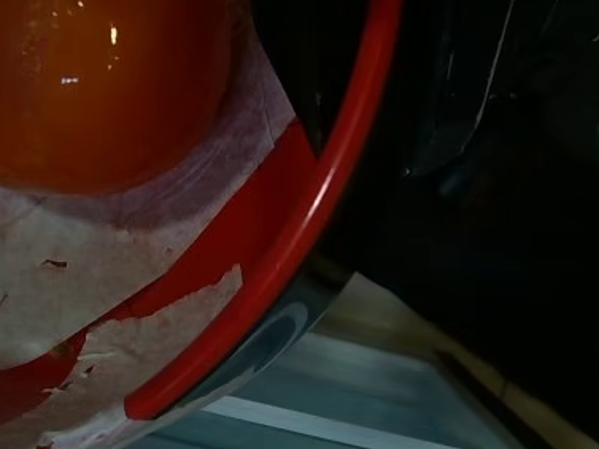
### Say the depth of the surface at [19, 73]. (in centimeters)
It's roughly 9.6 cm from the lens.

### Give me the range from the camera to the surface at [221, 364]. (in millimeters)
65 mm from the camera.

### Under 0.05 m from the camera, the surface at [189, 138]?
no

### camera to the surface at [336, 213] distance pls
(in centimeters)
Roughly 6.2 cm.

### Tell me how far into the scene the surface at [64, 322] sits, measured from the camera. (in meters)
0.134 m, roughly.

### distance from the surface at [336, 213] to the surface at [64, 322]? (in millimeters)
About 93 mm, straight-line.

